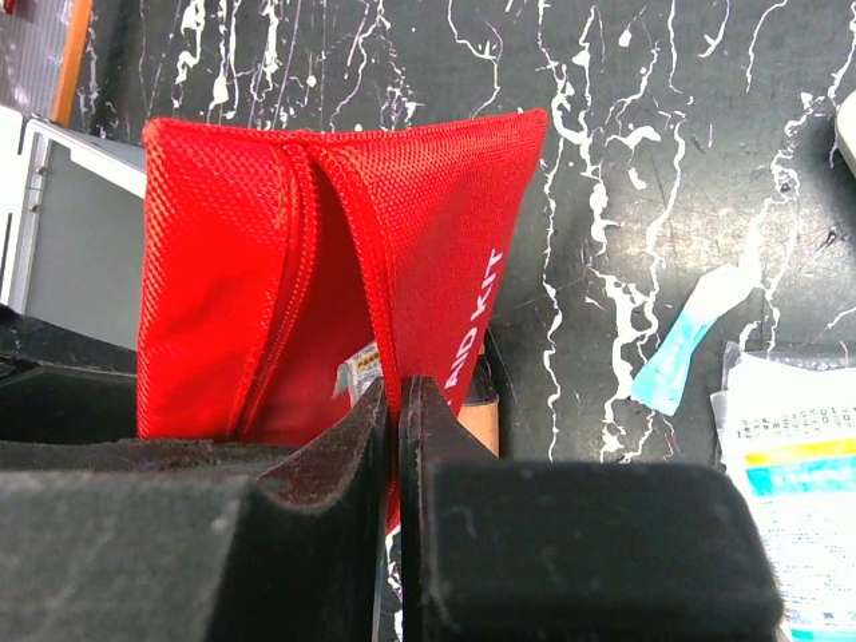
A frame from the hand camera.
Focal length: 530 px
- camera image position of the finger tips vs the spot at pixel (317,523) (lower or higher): higher
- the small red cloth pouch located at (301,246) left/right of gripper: left
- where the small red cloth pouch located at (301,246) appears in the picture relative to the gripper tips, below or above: above
